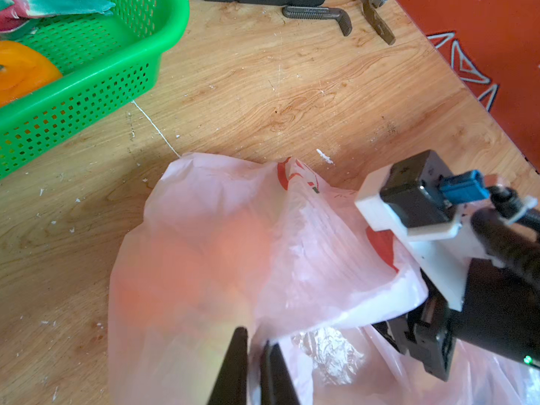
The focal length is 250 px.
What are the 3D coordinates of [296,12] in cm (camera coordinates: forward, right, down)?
(40.6, 4.1, -29.1)

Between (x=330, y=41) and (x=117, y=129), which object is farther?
(x=330, y=41)

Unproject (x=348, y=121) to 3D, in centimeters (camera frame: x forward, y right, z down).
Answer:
(38.5, 11.7, -11.5)

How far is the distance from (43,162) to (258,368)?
28.1 cm

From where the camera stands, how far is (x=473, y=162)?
449 mm

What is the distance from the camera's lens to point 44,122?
0.630 ft

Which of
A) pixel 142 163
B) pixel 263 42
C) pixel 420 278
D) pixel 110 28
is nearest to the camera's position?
pixel 420 278

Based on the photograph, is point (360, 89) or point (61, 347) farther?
point (360, 89)

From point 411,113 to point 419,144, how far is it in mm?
57

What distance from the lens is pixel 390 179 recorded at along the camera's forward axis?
151 mm

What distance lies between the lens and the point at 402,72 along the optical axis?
46.3cm

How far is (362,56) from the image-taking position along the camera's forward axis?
43.9 centimetres

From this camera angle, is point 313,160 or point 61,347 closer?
point 61,347

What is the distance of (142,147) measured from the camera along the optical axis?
270mm

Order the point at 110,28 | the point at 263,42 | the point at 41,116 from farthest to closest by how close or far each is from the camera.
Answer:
1. the point at 263,42
2. the point at 110,28
3. the point at 41,116

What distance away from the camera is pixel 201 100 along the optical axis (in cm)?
31.2

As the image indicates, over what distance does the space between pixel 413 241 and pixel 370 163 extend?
241 millimetres

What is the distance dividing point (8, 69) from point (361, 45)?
0.484 m

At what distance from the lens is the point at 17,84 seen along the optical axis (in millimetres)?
197

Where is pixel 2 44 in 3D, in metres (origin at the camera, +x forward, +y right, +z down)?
(0.200, -0.237, -0.130)

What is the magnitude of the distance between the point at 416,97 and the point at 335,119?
0.610 ft

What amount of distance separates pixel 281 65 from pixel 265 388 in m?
0.386

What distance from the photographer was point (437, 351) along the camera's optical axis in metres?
0.172
